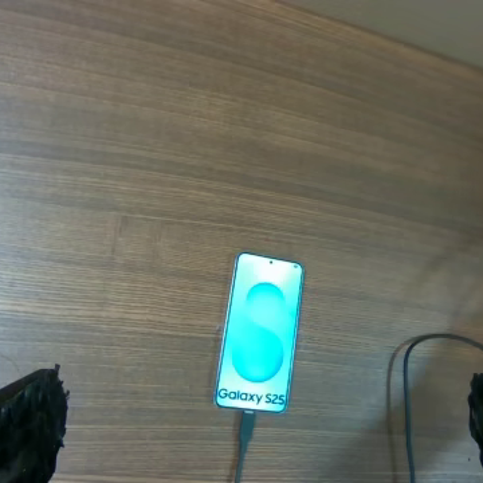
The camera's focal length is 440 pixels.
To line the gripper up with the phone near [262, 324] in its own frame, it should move 1.3 cm left and 18.5 cm down.
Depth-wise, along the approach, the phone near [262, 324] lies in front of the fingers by 27.4 cm.
